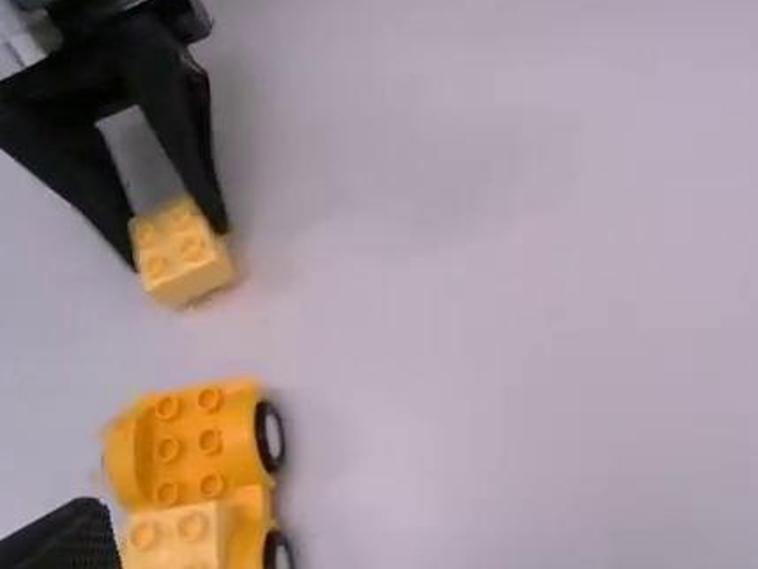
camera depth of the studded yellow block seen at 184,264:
0.284 meters.
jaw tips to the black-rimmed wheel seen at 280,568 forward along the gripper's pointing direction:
0.101 meters.
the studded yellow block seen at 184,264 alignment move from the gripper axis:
Left 0.107 meters, down 0.045 meters.
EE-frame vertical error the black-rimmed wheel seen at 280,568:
Down 0.122 meters.
